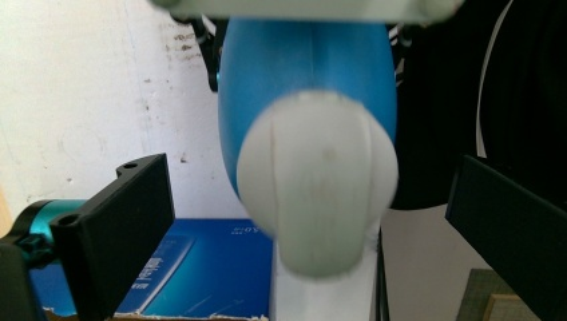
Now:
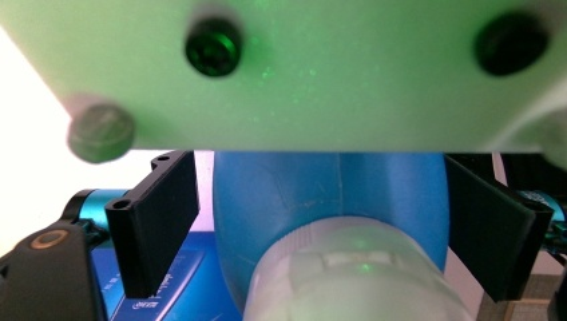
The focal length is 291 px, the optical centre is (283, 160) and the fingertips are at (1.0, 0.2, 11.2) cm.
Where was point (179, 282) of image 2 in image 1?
[171, 265]
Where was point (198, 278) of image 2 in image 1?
[190, 260]
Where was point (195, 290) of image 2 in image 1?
[187, 272]
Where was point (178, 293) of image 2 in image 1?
[169, 274]
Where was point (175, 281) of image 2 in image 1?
[166, 264]
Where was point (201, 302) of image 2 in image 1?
[192, 283]
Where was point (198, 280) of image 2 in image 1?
[189, 262]
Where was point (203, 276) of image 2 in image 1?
[195, 258]
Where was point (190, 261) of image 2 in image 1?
[181, 245]
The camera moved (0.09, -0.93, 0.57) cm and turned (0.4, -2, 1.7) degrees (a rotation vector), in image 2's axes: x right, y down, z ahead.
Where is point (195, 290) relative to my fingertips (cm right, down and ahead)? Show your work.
Match in image 1: (187, 272)
Lens distortion: small, but the shift is too small to rely on once the turn is undone
Depth ≈ 28.1 cm
Right of the camera = (x − centre x) × depth / focal length = (195 − 283) × 28.1 / 291 = -8.5 cm
Down from the camera = (y − centre y) × depth / focal length = (290 − 160) × 28.1 / 291 = 12.6 cm
Offset = (right, down, depth) − fingertips = (-8.5, 12.6, 28.1) − (1.0, 0.2, 11.2) = (-9.5, 12.4, 16.9) cm
Between the fingers? no
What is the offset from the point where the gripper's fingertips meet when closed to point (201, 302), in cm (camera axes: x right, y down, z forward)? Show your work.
Match in image 1: (192, 283)
Lens distortion: small, but the shift is too small to rely on once the turn is undone
Depth ≈ 26.6 cm
Right of the camera ≈ -7.6 cm
Down from the camera ≈ 13.1 cm
Offset = (right, down, depth) − fingertips = (-7.6, 13.1, 26.6) − (1.0, 0.2, 11.2) = (-8.6, 12.9, 15.4) cm
Between the fingers? no
